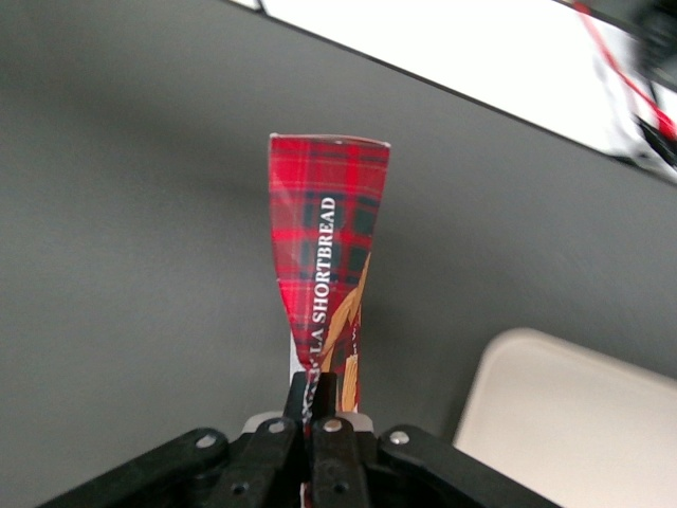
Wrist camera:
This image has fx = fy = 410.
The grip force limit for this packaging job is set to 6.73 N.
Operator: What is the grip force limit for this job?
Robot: 6.73 N
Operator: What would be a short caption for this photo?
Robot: Gripper holding a shortbread package
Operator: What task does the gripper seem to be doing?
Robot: It seems to be picking up or moving a package of shortbread.
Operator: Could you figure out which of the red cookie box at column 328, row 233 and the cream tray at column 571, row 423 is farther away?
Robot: the cream tray
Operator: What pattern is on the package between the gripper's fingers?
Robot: It has a red and dark green tartan pattern.
